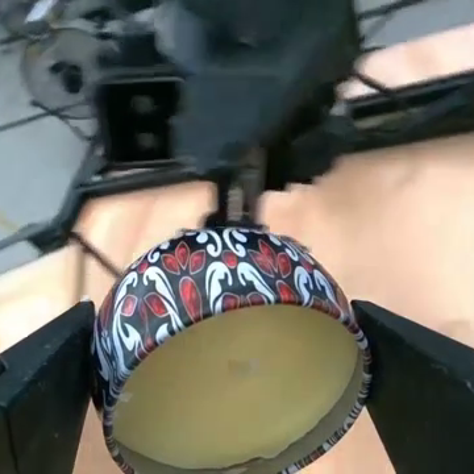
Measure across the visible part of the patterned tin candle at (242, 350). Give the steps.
Actual size ≈ 5.7 cm
Edge pixels: (92, 350), (368, 350)
Apparent size = 368 − 92 = 276 px
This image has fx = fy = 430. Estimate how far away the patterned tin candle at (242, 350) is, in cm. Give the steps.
Depth = focal length × actual size / apparent size = 430 × 5.7 / 276 = 8.9 cm
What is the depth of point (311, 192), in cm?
48.2
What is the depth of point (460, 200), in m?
0.393
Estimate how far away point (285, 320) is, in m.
0.082
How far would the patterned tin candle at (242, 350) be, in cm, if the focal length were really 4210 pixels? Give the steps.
Depth = focal length × actual size / apparent size = 4210 × 5.7 / 276 = 86.9 cm
